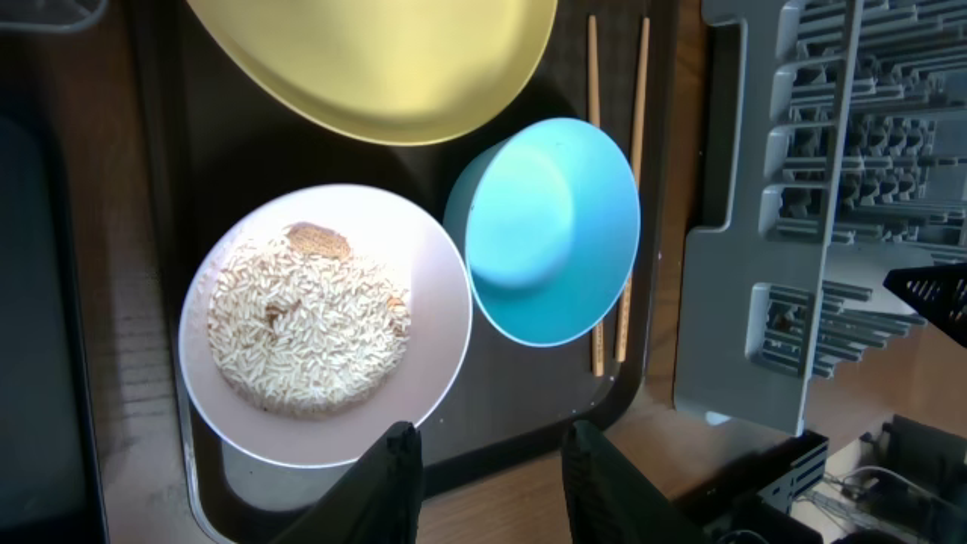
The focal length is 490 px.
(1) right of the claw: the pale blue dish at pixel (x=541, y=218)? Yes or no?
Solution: yes
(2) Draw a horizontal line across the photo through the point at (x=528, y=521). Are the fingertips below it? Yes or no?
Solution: no
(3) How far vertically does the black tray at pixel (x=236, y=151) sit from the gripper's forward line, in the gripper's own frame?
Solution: up by 0.03 meters
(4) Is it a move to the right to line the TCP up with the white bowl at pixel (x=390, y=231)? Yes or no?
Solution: no
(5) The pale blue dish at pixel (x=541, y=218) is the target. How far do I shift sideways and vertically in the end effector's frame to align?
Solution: right by 0.03 meters, then down by 0.03 meters
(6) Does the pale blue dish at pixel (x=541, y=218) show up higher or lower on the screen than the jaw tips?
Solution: higher
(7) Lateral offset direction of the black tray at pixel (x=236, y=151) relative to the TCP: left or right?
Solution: left
